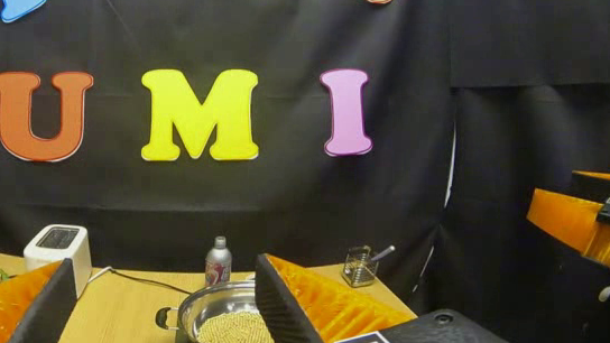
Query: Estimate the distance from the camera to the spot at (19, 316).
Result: 3.1 in
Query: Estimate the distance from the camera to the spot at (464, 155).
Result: 45.2 in
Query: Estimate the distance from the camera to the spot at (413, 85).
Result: 44.9 in
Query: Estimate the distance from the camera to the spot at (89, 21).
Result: 30.3 in
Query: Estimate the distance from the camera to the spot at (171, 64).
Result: 35.2 in
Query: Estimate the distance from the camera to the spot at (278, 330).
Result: 5.0 in
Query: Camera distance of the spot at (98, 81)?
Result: 32.6 in
